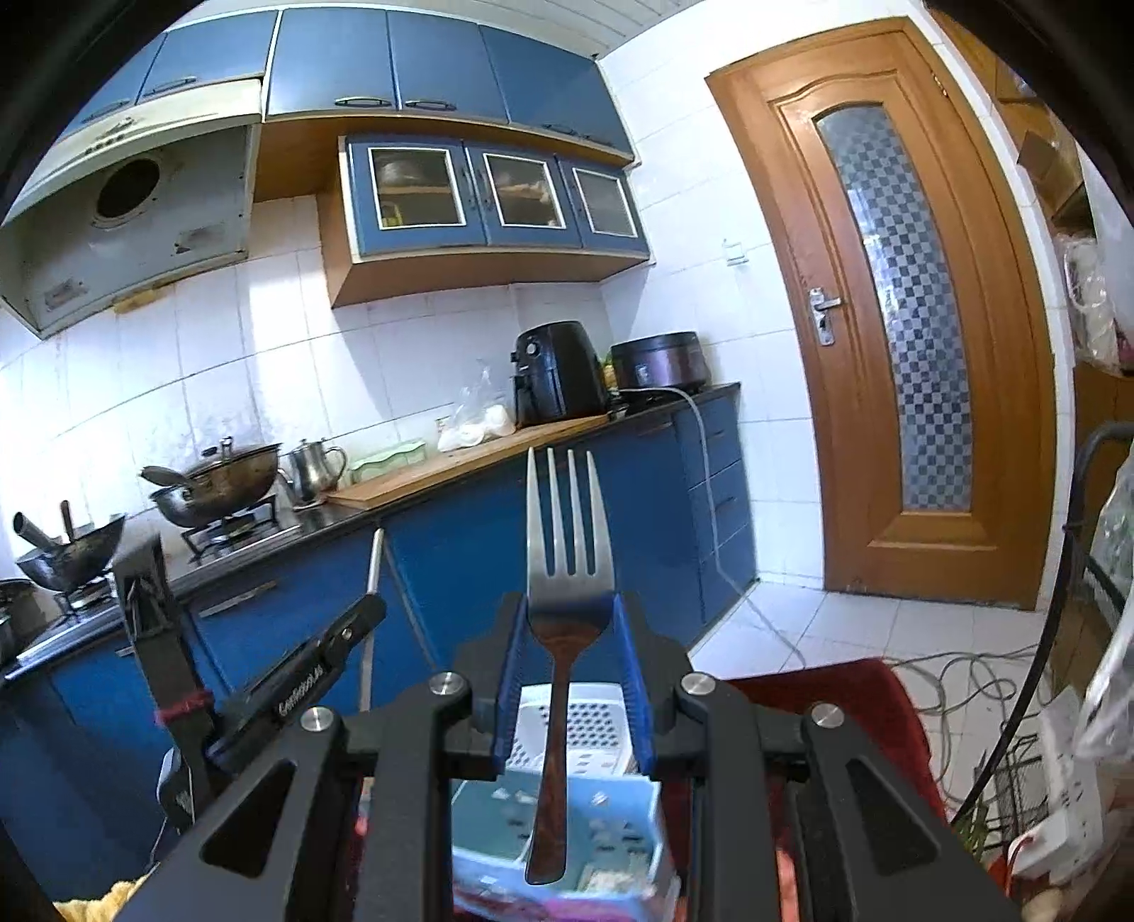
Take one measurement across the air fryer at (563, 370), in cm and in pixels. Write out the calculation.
Actual span ≈ 25.7 cm
Opposite edges: (513, 379), (600, 365)
Span in pixels = √((600 − 513)² + (379 − 365)²) = 88 px
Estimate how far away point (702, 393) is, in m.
1.290
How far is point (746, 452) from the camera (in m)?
1.488
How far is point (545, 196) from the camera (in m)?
1.140
